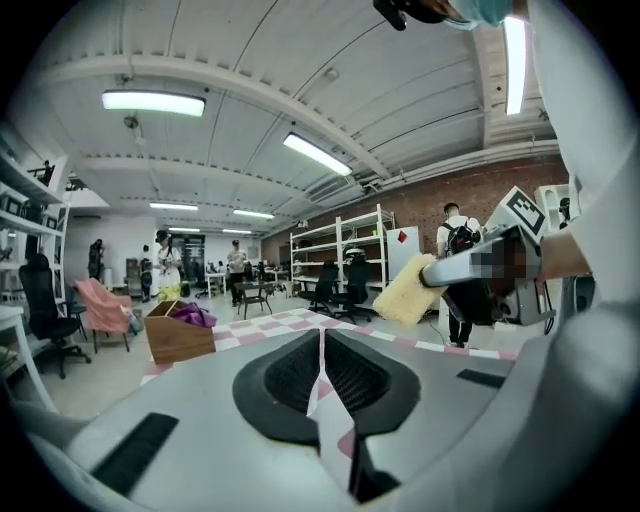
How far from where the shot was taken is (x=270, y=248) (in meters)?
6.06

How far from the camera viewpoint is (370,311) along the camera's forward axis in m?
2.81

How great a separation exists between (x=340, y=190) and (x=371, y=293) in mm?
2369

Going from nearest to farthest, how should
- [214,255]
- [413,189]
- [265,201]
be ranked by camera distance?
[413,189] → [265,201] → [214,255]

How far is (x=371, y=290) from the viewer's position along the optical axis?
3.04 meters

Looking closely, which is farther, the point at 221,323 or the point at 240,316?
the point at 240,316

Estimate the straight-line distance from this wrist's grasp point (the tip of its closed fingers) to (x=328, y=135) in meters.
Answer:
2.34

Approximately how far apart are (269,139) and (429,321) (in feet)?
12.70

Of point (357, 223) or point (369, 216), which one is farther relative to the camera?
point (357, 223)

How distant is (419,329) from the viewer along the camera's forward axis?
185.7cm

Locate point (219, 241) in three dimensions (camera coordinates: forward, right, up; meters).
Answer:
(5.076, -3.856, 0.537)

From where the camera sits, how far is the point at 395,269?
2.33m

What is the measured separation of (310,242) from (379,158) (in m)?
2.91

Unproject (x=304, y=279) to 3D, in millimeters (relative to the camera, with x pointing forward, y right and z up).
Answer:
(3883, -443, -623)

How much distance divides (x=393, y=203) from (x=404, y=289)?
3351mm

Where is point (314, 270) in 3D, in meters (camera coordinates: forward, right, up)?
(4.547, -0.212, -0.452)

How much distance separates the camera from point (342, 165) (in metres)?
2.15

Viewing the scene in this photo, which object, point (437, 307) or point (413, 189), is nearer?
point (437, 307)

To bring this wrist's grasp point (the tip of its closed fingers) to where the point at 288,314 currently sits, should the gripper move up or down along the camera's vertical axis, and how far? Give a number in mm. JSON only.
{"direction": "down", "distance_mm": 210}

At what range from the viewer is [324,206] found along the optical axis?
424.3cm

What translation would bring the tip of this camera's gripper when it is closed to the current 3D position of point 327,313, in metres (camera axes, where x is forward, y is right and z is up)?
(2.732, 0.109, -1.081)

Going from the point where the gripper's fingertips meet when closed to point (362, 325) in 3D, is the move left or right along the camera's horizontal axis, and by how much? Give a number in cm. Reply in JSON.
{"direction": "right", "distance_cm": 64.7}

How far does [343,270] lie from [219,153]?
326.8cm

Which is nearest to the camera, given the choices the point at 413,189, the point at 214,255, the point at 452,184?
the point at 452,184

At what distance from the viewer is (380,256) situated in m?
3.13

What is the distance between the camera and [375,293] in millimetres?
2981

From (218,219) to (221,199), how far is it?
1.52 m
